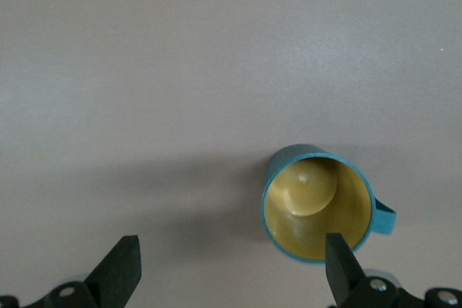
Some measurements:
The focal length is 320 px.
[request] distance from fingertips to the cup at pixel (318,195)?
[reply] 159 millimetres.
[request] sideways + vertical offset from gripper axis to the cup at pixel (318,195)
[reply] 74 millimetres right, 24 millimetres down.
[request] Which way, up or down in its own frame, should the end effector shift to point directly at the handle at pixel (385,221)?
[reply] Down.
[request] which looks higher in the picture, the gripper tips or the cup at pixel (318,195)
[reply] The cup at pixel (318,195).
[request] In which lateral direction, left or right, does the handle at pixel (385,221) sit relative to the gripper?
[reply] Right.
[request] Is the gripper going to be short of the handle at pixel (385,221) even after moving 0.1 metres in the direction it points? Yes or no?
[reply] No.
